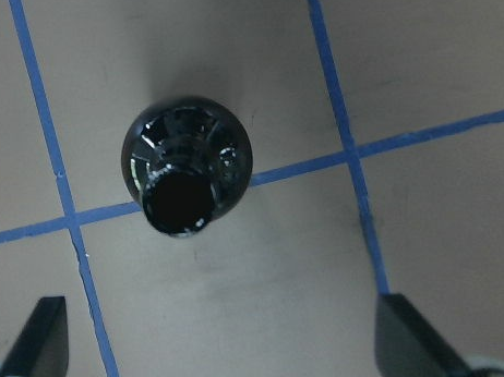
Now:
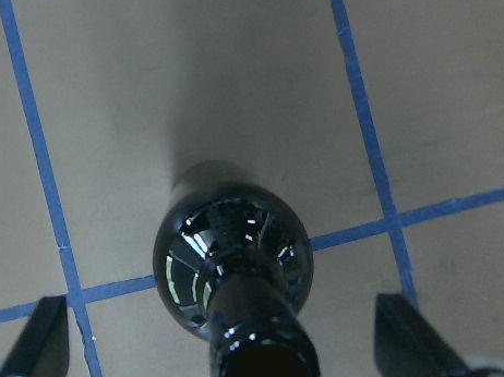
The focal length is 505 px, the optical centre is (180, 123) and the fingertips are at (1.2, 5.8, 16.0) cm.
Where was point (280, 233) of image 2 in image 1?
[225, 137]
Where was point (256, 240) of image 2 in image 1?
[205, 139]
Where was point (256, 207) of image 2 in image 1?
[209, 115]
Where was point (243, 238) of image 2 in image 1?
[192, 135]
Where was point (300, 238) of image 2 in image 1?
[242, 144]
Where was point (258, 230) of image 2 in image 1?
[206, 133]
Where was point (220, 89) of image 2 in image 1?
[197, 35]
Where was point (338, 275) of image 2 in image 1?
[303, 200]
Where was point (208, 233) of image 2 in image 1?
[164, 134]
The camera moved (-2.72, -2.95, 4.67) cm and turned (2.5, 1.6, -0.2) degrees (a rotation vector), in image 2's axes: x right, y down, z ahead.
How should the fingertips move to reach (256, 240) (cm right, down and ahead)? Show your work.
Match in image 1: (205, 139)
Lens distortion: small
With the camera's turn undone = (205, 139) rotated by (-2.5, -1.6, 0.2) degrees = (191, 161)
Shift in y = 161 - 240 = -79 px
Pixels from centre = 161 - 123 = 38 px
Depth = (focal length * move down - pixels from centre * move ahead) / shift = (505 * (-2.95) - 38 * 4.67) / (-79) = (-1489.75 - 177.46) / (-79) = -1667.21 / (-79) = 21.1 cm
Right of the camera = (x - centre x) * depth / focal length = (256 - 180) * 21.1 / 505 = 3.2 cm
Down from the camera = (y - centre y) * depth / focal length = (240 - 123) * 21.1 / 505 = 4.9 cm
From the fingertips = (right, down, depth) - fingertips = (3.2, 4.9, 21.1) - (1.2, 5.8, 16.0) = (2.0, -0.9, 5.1) cm
Between the fingers? no
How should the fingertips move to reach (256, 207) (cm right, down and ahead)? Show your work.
Match in image 1: (209, 115)
Lens distortion: small
With the camera's turn undone = (209, 115) rotated by (-2.5, -1.6, 0.2) degrees = (195, 137)
Shift in y = 137 - 207 = -70 px
Pixels from centre = 137 - 123 = 14 px
Depth = (focal length * move down - pixels from centre * move ahead) / shift = (505 * (-2.95) - 14 * 4.67) / (-70) = (-1489.75 - 65.38) / (-70) = -1555.13 / (-70) = 22.2 cm
Right of the camera = (x - centre x) * depth / focal length = (256 - 180) * 22.2 / 505 = 3.3 cm
Down from the camera = (y - centre y) * depth / focal length = (207 - 123) * 22.2 / 505 = 3.7 cm
From the fingertips = (right, down, depth) - fingertips = (3.3, 3.7, 22.2) - (1.2, 5.8, 16.0) = (2.1, -2.1, 6.2) cm
Between the fingers? no
